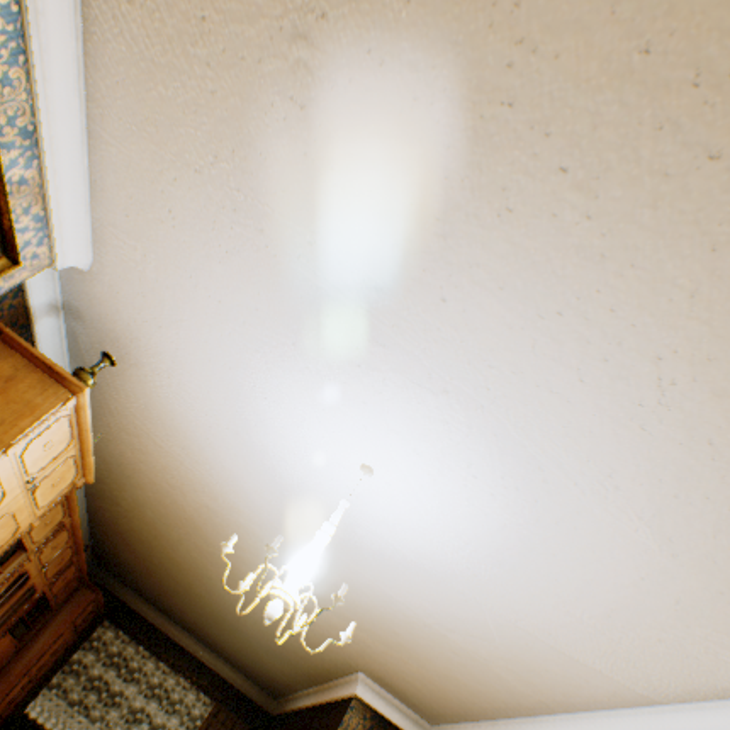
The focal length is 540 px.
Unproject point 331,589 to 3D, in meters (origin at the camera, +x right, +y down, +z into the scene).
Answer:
(-0.33, 2.20, 5.03)

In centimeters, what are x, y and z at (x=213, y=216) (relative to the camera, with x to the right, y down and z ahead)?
(-81, -76, 292)

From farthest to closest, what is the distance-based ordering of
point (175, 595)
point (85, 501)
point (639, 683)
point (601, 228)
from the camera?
point (175, 595) → point (85, 501) → point (639, 683) → point (601, 228)

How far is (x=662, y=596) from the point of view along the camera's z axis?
3003 millimetres

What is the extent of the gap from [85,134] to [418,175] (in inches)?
75.2

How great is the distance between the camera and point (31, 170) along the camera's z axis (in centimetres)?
294

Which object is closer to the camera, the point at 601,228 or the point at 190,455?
the point at 601,228

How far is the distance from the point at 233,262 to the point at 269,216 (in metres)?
0.42

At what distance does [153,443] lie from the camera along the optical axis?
4959mm

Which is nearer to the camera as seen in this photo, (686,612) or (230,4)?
(230,4)

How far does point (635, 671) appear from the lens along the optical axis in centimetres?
352

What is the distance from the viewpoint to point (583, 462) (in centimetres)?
272

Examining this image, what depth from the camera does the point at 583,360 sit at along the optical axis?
2.41 m

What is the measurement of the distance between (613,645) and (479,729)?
8.49ft

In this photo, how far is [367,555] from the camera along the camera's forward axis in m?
4.30

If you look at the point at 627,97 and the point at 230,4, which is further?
the point at 230,4

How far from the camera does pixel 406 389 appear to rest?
118 inches

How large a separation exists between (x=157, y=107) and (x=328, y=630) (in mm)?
5210

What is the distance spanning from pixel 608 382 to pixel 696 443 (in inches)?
17.6

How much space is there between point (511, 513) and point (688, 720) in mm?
1889

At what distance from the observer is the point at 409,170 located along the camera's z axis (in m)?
2.28

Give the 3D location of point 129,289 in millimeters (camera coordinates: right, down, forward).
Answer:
(-1601, -496, 3656)

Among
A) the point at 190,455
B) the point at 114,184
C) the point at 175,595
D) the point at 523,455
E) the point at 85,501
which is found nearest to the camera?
the point at 523,455
